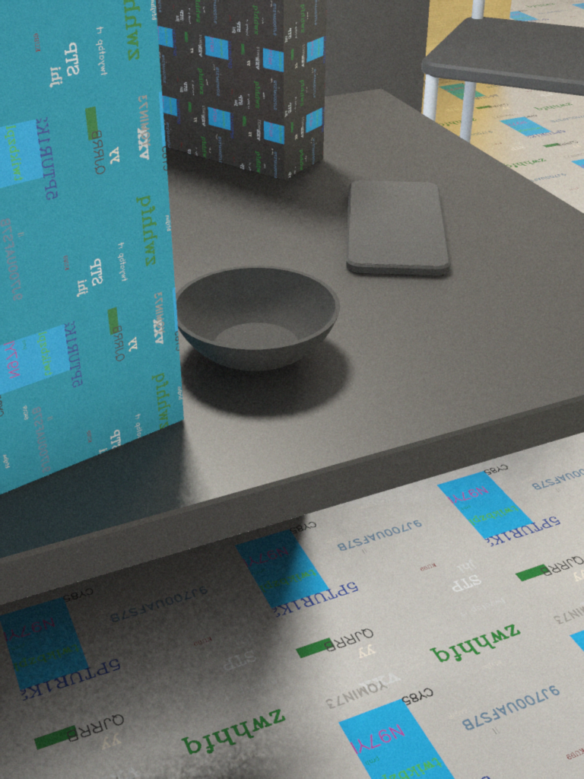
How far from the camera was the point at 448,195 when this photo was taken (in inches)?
34.02

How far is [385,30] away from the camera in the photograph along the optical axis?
9.258 ft

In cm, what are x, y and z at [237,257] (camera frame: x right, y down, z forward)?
(-4.1, -9.9, 76.9)

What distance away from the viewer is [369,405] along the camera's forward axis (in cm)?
60.9

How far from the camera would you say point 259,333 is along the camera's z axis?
0.670 meters

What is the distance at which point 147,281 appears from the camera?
0.535m

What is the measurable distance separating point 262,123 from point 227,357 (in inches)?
13.21

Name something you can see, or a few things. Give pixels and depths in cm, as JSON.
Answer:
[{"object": "bowl", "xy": [256, 316], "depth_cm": 68.3}]

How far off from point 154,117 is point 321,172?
1.402 ft

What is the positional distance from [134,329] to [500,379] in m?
0.231

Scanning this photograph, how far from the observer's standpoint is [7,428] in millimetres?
524

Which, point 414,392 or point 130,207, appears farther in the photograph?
point 414,392

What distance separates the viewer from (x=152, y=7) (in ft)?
1.528

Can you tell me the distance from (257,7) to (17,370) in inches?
17.43

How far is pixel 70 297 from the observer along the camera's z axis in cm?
51.0

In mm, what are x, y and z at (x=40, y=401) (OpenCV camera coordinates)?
(-129, 6, 528)

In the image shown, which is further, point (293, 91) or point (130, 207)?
point (293, 91)
